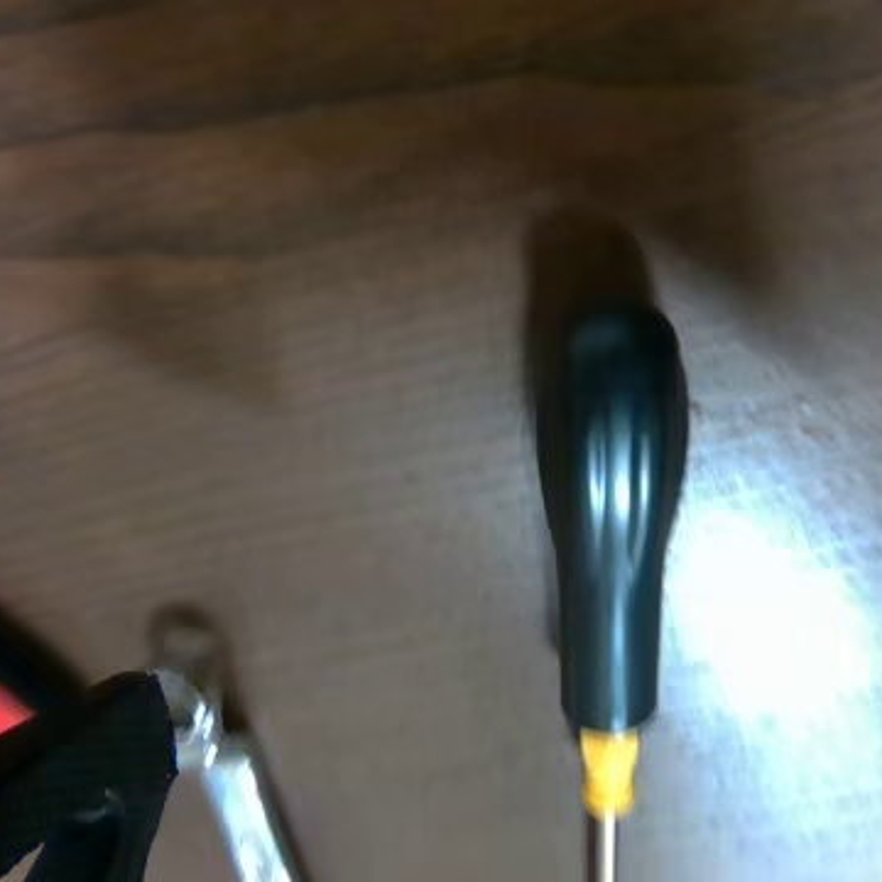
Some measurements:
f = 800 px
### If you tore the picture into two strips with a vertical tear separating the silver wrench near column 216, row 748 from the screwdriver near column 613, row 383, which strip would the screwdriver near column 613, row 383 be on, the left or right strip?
right

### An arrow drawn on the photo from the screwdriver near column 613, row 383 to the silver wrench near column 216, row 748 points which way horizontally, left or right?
left

